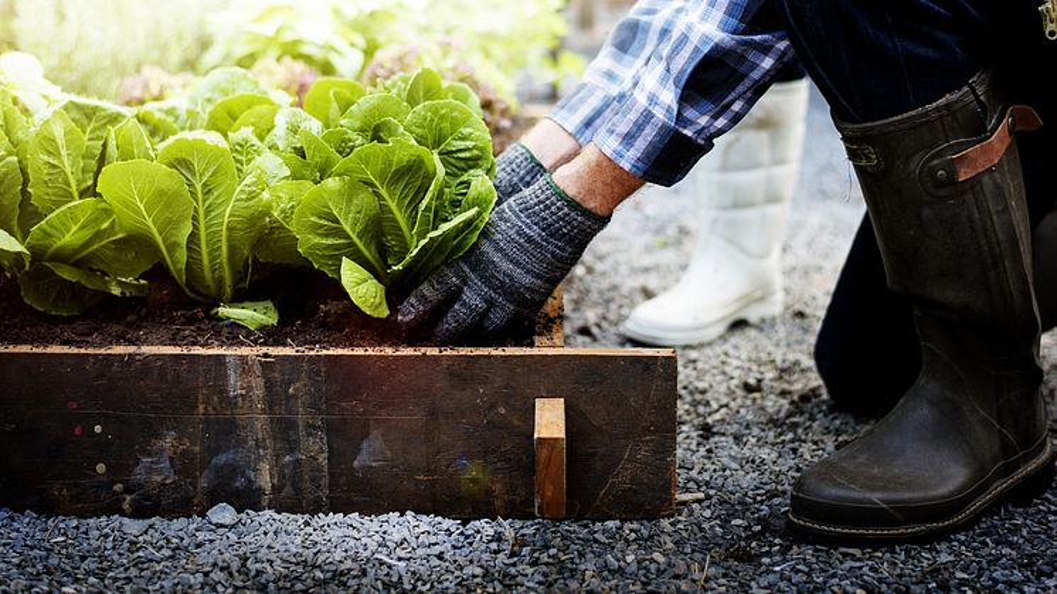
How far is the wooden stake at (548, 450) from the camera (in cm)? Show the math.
Endpoints: (550, 398), (550, 518)
True size ≈ 16.9 cm
Apparent size = 518 - 398 = 120 px
Focal length ≈ 1080 px
Distance from the camera = focal length × true size / apparent size = 1080 × 16.9 / 120 = 152.1 cm
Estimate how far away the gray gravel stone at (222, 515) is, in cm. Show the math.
Endpoints: (205, 515), (239, 515)
True size ≈ 4.9 cm
Apparent size = 239 - 205 = 34 px
Distance from the camera = focal length × true size / apparent size = 1080 × 4.9 / 34 = 155.6 cm
